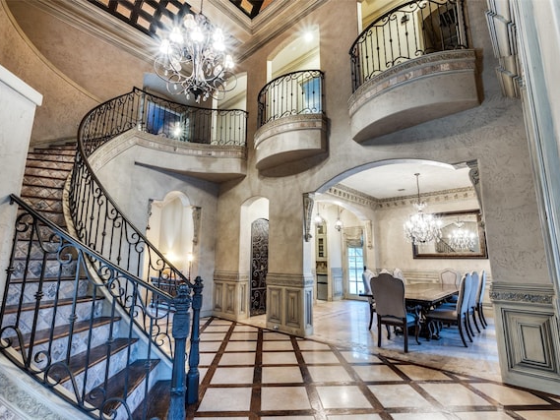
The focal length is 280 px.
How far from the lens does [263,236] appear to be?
21.5ft

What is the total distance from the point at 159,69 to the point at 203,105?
4.63 feet

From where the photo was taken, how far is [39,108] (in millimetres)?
5287

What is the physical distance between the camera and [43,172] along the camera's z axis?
12.6 ft

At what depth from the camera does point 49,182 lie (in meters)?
3.64

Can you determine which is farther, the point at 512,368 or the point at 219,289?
the point at 219,289

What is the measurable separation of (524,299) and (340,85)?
3753mm

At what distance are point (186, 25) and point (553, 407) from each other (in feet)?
17.0

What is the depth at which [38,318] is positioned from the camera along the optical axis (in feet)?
6.50

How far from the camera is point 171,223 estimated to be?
9315 mm

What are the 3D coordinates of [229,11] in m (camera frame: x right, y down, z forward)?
(-1.01, -3.98, 5.60)

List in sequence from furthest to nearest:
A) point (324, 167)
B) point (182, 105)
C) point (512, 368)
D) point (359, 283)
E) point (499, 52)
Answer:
point (359, 283) > point (182, 105) > point (324, 167) > point (512, 368) > point (499, 52)

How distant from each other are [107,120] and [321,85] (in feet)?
15.0

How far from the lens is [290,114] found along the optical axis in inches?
189

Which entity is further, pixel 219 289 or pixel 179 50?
pixel 219 289

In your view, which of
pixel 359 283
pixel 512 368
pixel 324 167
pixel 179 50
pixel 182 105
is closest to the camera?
pixel 512 368

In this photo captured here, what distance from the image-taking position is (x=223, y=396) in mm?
2515

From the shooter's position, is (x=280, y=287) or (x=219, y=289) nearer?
(x=280, y=287)

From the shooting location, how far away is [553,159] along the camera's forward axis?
1.10m

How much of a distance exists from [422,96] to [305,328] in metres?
3.66

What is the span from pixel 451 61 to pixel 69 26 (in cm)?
752

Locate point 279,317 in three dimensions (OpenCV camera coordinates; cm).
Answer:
(-2, 186, 485)

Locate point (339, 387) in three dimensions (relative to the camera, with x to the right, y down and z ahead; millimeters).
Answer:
(577, 1734, 2751)
